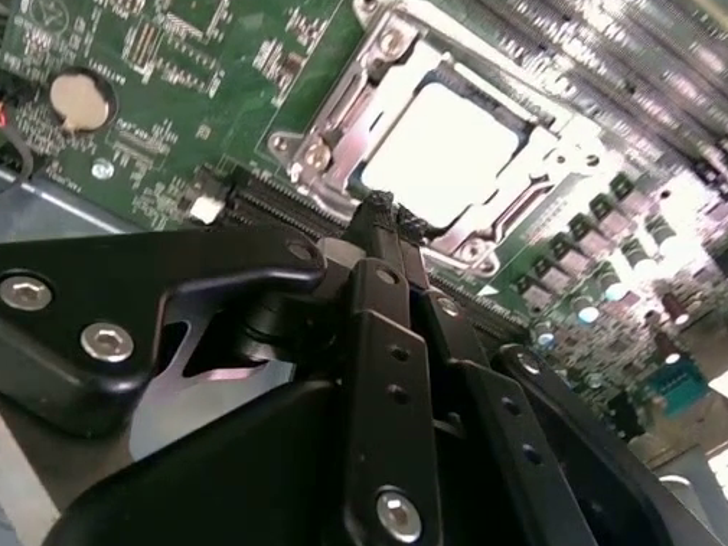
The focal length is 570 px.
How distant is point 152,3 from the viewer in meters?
0.177

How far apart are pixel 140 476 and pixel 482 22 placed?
0.535 feet

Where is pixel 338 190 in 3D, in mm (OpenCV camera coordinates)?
(-9, -30, 207)

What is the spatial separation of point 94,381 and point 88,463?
1.0 cm

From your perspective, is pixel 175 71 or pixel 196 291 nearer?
pixel 196 291

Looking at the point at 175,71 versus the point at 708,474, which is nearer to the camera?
the point at 175,71

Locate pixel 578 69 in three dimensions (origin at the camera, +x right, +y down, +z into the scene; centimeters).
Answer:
(6.8, -6.4, 18.3)

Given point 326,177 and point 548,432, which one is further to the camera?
point 326,177

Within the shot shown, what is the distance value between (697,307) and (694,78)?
0.098 meters

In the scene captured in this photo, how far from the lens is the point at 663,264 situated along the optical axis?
22.8cm

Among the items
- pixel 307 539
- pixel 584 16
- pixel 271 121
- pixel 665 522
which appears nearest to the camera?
pixel 307 539

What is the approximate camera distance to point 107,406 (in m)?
0.068

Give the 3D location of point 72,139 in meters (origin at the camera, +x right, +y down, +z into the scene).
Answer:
(-0.107, -0.049, 0.204)

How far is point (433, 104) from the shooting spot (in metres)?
0.185

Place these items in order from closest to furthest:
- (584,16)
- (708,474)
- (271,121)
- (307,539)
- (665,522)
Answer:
(307,539) → (665,522) → (584,16) → (271,121) → (708,474)

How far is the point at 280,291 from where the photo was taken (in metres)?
0.108

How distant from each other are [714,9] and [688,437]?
17.2 centimetres

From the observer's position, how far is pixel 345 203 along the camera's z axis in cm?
21.2

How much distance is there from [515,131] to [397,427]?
5.62 inches

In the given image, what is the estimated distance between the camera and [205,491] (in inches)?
2.45

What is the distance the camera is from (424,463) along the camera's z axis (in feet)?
0.236

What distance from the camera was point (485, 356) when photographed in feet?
0.376

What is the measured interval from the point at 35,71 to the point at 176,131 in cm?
5.1
